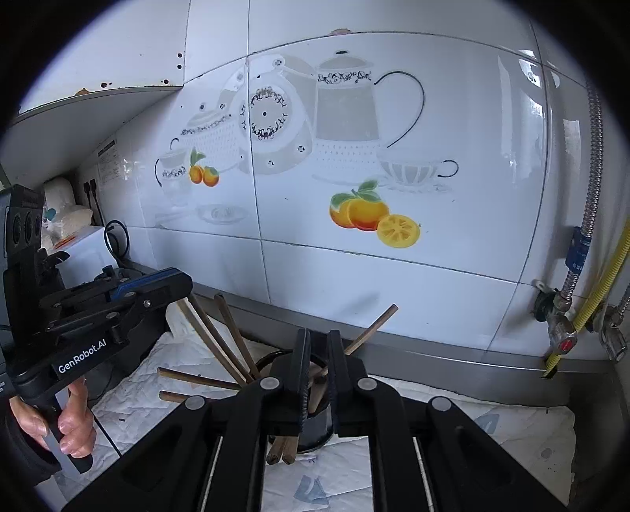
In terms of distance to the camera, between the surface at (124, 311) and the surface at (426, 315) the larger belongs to the surface at (426, 315).
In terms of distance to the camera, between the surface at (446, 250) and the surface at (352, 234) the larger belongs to the surface at (352, 234).
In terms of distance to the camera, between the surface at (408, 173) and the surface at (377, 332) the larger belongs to the surface at (377, 332).
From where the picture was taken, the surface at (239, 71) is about 21.1 centimetres away.
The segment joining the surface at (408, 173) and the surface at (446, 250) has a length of 9.1 centimetres.
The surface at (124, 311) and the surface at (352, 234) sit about 23.1 centimetres from each other.
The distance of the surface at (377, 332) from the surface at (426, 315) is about 7.1 centimetres.
